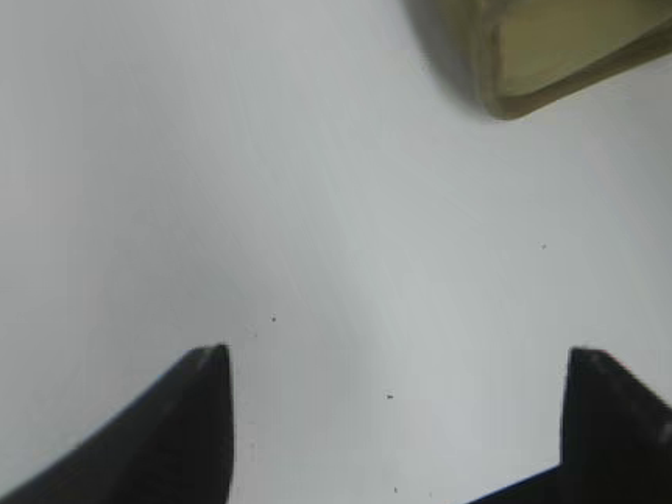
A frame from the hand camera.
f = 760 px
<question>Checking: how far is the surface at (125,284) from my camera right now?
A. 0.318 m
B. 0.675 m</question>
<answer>A</answer>
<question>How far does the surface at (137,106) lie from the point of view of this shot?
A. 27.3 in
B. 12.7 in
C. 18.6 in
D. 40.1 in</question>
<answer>B</answer>
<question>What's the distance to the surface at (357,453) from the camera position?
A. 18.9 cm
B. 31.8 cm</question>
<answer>B</answer>
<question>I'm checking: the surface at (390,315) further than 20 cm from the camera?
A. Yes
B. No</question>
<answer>A</answer>
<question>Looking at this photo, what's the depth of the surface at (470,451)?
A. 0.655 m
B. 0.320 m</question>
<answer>B</answer>
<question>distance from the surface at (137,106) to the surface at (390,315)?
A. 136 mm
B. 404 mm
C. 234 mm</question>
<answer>A</answer>
